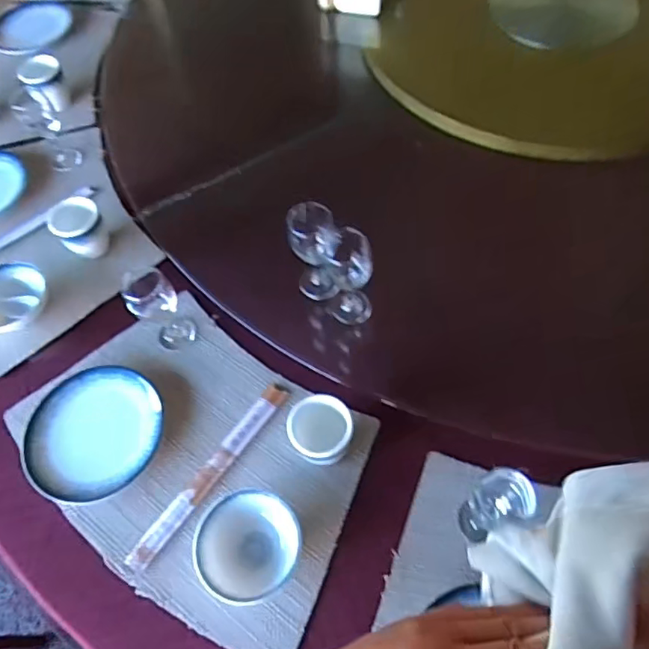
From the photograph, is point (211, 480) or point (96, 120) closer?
point (211, 480)

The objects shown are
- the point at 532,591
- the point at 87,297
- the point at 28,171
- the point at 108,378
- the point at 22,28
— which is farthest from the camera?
the point at 22,28

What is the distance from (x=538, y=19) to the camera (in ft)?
3.418

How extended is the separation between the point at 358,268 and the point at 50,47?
0.975m

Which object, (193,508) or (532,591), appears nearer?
(532,591)

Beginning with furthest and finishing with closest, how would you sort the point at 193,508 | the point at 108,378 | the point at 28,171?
the point at 28,171 > the point at 108,378 > the point at 193,508

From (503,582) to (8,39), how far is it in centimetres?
140.0

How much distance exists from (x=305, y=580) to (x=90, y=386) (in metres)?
0.378

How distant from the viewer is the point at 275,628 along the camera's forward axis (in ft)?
1.919

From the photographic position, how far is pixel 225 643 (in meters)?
0.584

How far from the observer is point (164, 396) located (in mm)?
735

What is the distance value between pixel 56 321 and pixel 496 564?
693 millimetres

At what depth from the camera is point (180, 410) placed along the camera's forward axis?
2.391 ft

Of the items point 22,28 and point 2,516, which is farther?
point 22,28

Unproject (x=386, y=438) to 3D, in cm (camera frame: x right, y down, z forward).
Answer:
(7.8, 14.3, 68.8)

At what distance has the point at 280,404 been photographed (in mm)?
718

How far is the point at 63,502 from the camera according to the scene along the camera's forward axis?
2.194 ft

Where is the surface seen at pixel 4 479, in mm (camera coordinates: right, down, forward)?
(-408, 198, 701)

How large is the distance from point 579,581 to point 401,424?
414 millimetres

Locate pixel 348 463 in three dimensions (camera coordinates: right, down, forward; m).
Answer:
(0.030, 0.171, 0.678)

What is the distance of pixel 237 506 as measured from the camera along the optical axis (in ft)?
2.024

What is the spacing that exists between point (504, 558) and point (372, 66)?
3.134 ft

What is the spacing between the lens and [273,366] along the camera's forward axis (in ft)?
2.493
